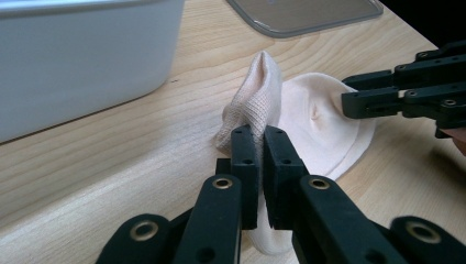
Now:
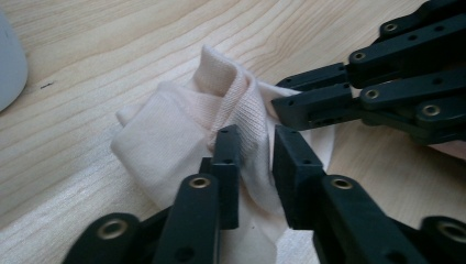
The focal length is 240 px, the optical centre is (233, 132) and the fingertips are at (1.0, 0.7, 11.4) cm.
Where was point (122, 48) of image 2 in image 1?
[217, 67]
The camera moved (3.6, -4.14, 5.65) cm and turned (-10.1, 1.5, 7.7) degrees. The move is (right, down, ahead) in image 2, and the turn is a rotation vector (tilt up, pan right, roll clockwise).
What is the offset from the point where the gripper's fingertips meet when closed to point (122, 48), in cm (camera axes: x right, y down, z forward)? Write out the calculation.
Match in image 1: (217, 67)
Lens distortion: small
Corrected for the turn = (217, 67) rotated by (10.1, -1.5, -7.7) degrees = (197, 22)
Disparity in x = 197 - 122 = 75 px
Pixels from centre = 197 - 233 = -36 px
Depth = (focal length * move right - pixels from centre * move ahead) / disparity = (240 * 3.6 - (-36) * 5.65) / 75 = (864 - (-203.4)) / 75 = 1067.4 / 75 = 14.2 cm
Right of the camera = (x - centre x) * depth / focal length = (122 - 233) * 14.2 / 240 = -6.6 cm
Down from the camera = (y - centre y) * depth / focal length = (48 - 132) * 14.2 / 240 = -5.0 cm
Offset = (right, down, depth) - fingertips = (-6.6, -5.0, 14.2) - (1.0, 0.7, 11.4) = (-7.6, -5.7, 2.8) cm
Would closing now pinch that exact spot? no
